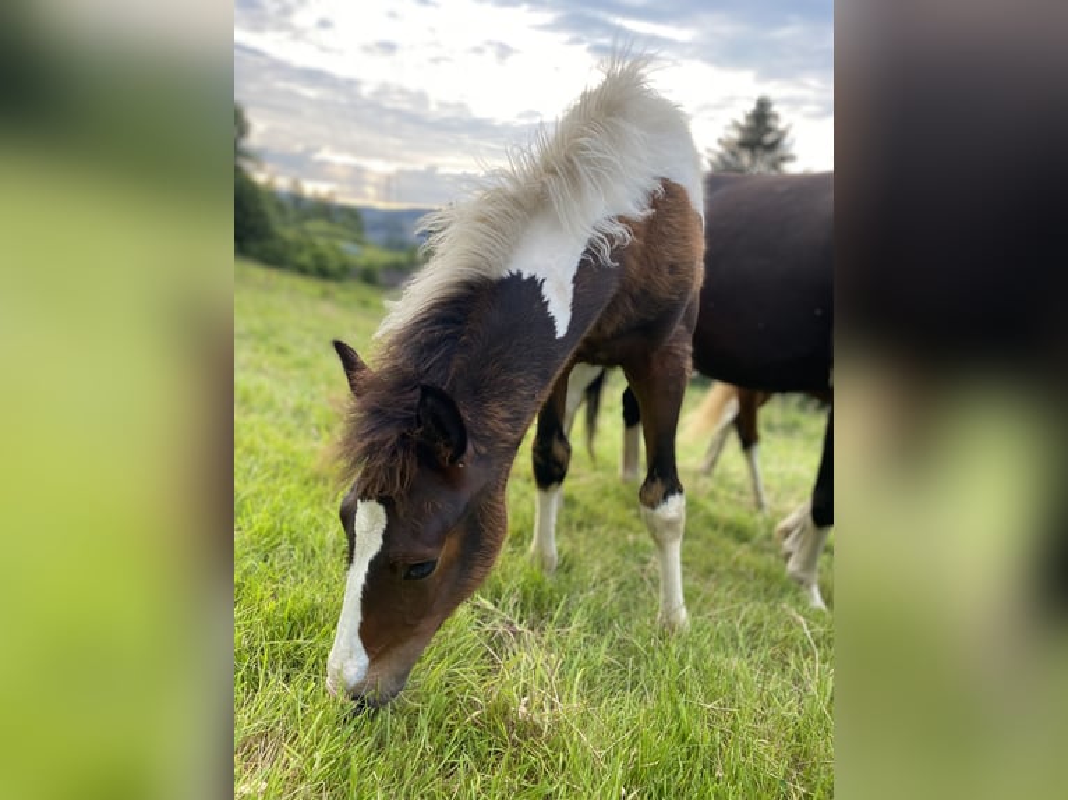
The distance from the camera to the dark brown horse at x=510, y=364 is 107 cm.
